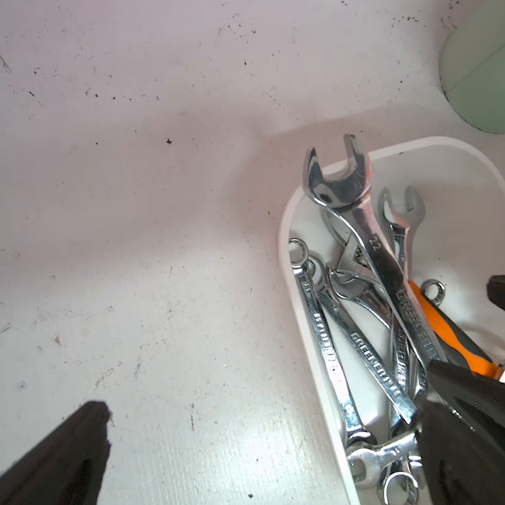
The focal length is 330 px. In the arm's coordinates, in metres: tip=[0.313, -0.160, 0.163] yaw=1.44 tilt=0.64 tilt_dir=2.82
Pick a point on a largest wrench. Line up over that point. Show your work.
Largest wrench: pixel (343, 195)
Where the gripper would land: (231, 343)
Gap right in the picture ≈ 0.066 m
Gap up in the picture ≈ 0.093 m
Picture right, in the arm's axes = (cos(yaw), sin(yaw)) = (cos(1.44), sin(1.44)) = (0.130, 0.991)
Picture up, in the arm's axes = (-sin(yaw), cos(yaw)) = (-0.991, 0.130)
Move = gap right × picture right + gap up × picture up = 0.066 × (0.130, 0.991) + 0.093 × (-0.991, 0.130) = (-0.084, 0.077) m
New position = tip + move = (0.313, -0.160) + (-0.084, 0.077) = (0.229, -0.083) m
Length of the move = √((-0.084)² + 0.077²) = 0.114 m
Lined up to begin with (within 0.02 m)? 0.114 ≥ 0.02, so no
